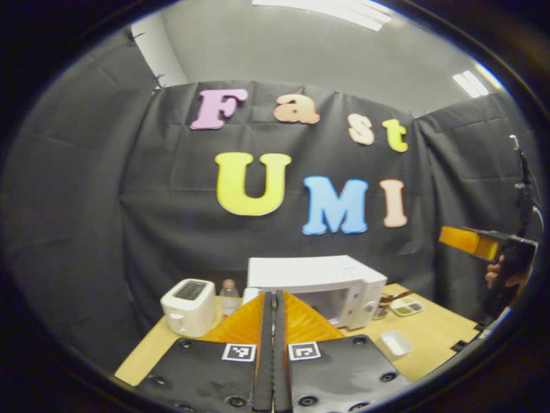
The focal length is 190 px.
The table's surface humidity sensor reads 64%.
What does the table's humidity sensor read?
64%

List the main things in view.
Letters, dark curtain, microwave, toaster, bottle, table, grippers, ceiling lights

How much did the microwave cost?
Can't tell from the photo

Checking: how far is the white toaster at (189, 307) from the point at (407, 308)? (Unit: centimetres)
90.4

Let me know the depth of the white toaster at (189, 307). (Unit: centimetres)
40.7

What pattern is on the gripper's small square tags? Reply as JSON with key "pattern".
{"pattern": "black and white blocky marker"}

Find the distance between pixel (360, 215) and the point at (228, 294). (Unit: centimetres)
78.0

